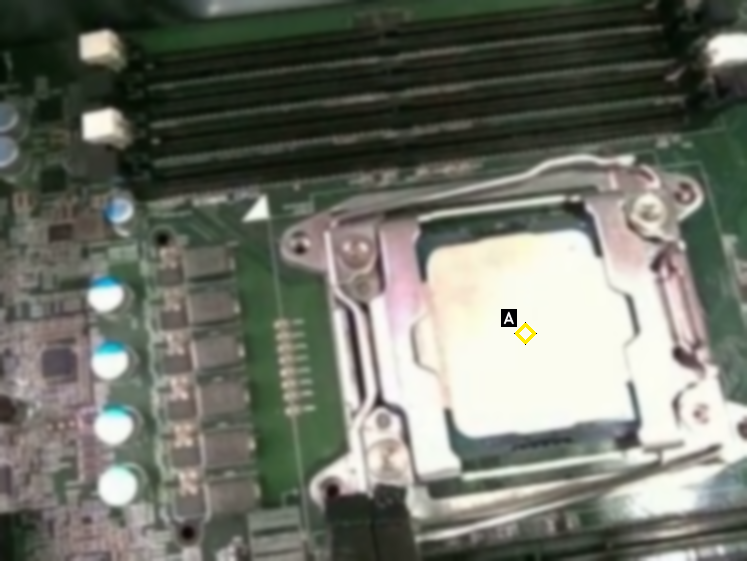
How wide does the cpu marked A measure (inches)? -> 1.8
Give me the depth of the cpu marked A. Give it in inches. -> 7.0
